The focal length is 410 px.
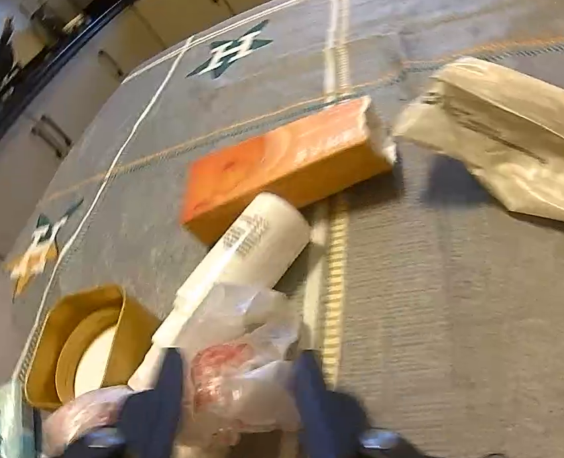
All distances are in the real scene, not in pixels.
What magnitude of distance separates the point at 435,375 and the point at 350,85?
0.191m

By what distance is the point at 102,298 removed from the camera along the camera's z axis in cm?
18.7

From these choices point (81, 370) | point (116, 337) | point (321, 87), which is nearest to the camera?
point (116, 337)

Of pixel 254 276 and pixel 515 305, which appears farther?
pixel 254 276

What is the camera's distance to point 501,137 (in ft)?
0.461

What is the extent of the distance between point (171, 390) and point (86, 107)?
4.360 feet

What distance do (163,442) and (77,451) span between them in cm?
1.8

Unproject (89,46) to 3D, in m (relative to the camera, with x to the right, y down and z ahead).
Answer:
(-0.658, -0.657, 1.214)

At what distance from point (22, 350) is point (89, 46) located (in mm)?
1324

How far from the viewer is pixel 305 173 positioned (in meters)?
0.180

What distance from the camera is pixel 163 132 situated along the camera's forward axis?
339 mm

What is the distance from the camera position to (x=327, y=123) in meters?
0.190

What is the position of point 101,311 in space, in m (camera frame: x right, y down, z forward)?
(-0.093, 0.042, 0.193)

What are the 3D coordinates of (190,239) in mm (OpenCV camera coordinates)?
(-51, 6, 224)

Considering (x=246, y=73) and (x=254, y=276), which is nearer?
(x=254, y=276)

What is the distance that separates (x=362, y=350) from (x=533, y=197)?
87mm

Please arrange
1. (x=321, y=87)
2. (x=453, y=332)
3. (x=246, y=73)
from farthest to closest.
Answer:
(x=246, y=73) > (x=321, y=87) > (x=453, y=332)

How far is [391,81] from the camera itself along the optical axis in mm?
234

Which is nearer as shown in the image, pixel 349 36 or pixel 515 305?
pixel 515 305

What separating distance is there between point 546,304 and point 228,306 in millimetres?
110

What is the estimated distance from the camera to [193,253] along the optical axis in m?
0.215

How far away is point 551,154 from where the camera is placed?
131mm

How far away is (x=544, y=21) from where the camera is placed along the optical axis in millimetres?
206
